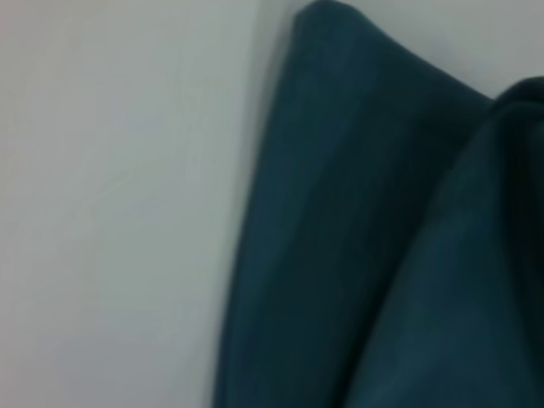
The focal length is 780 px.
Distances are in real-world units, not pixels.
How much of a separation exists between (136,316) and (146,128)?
0.05 m

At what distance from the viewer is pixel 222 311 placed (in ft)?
0.69

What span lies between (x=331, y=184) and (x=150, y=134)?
6.0cm

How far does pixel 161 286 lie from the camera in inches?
7.93

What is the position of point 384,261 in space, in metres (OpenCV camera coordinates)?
(0.035, 0.018, 0.243)

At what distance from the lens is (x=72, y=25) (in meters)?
0.21

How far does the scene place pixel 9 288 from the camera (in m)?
0.18

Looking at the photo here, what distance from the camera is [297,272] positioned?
224 millimetres

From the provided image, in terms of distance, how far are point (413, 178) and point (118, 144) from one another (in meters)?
0.10

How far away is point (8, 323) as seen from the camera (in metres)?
0.18

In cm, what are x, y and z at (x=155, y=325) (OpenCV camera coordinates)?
(-3.0, 3.1, 19.8)

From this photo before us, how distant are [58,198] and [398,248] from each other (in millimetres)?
109

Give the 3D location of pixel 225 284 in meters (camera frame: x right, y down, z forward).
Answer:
(-0.013, 0.022, 0.212)

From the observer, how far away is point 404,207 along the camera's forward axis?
0.25m

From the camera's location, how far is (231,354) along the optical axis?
0.676ft

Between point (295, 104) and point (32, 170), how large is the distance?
0.09 m

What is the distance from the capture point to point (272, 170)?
22.9cm

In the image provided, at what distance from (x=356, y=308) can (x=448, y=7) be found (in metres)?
0.12
